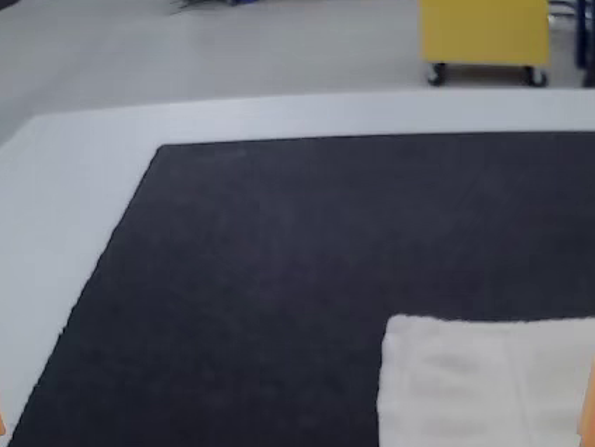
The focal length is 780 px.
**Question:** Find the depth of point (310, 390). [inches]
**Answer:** It's about 18.1 in away.

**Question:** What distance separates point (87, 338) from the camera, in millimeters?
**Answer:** It's 528 mm away.

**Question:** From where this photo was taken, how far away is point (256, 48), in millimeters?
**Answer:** About 4852 mm from the camera.

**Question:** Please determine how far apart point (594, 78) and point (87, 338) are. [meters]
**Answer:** Approximately 3.895 m.

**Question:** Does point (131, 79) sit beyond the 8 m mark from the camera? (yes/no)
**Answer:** No

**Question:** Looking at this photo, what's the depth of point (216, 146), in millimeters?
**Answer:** The depth is 890 mm.

